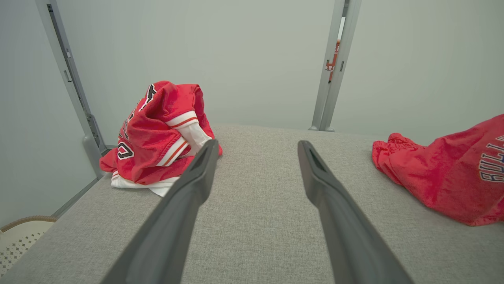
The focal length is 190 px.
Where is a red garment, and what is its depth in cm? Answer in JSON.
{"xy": [149, 159], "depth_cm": 26.1}
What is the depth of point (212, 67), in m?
0.720
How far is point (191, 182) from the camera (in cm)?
7.7
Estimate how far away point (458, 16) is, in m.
0.579
